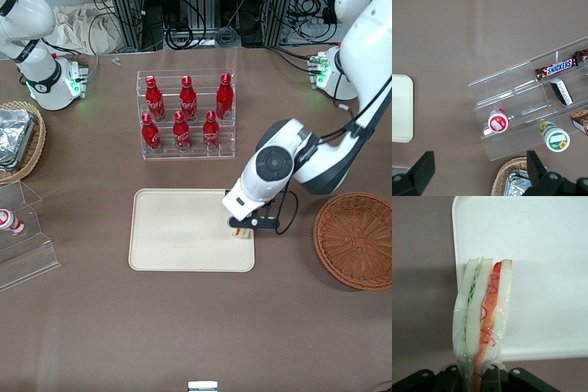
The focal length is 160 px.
Is the distance from the camera to the sandwich at pixel <483, 318> smaller than the distance from the camera to the surface at <411, 310>? True or false?
true

How much distance separates the camera from the surface at <578, 216>? Use a full sentence.
The image puts the surface at <578, 216> at a depth of 226 mm.

How much is the distance from the surface at <411, 310> to the sandwich at pixel <483, 318>? Use a full sentence.
The actual distance between the surface at <411, 310> and the sandwich at pixel <483, 318> is close to 185 mm.

